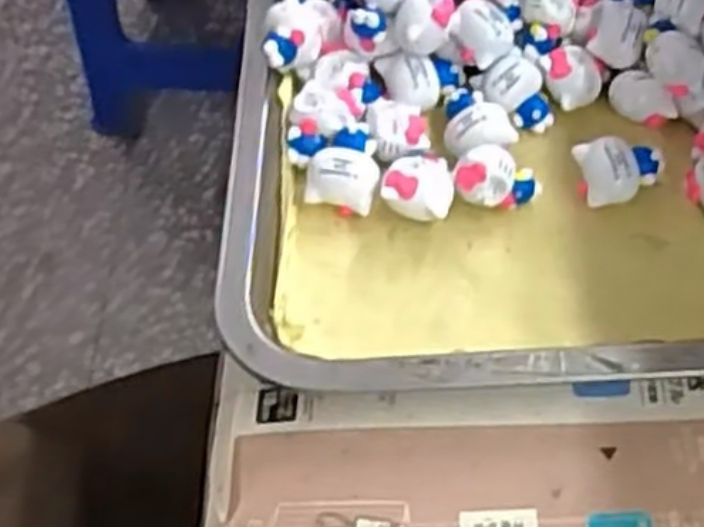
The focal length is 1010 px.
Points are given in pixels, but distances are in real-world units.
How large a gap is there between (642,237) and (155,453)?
24.1 cm

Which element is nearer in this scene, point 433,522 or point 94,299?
point 433,522

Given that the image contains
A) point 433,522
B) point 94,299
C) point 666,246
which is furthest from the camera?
point 94,299

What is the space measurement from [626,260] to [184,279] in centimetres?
98.0

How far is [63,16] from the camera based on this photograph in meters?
1.641

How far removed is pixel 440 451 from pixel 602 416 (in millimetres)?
55

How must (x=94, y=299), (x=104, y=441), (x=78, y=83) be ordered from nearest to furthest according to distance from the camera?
(x=104, y=441) → (x=94, y=299) → (x=78, y=83)

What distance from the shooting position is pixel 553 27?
1.319ft

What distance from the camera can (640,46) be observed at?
0.395 meters

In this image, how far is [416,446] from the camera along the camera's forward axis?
0.327 meters

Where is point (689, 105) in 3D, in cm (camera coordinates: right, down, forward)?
(13.5, -6.3, 38.9)

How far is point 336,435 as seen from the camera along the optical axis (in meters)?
0.331

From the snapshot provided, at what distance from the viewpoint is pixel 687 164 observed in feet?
1.256

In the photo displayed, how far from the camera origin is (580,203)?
1.230 ft

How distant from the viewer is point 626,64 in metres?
0.400

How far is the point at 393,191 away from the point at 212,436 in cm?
10.3

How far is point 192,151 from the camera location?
1436 mm

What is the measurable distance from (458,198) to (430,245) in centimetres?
2.2

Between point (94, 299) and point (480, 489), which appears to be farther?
point (94, 299)

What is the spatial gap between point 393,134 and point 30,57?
133.7 cm

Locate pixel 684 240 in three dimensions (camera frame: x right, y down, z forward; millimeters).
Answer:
(125, -8, 367)

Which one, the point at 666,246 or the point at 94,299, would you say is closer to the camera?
the point at 666,246

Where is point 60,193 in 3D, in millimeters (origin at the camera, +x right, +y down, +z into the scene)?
(-376, -94, 1409)
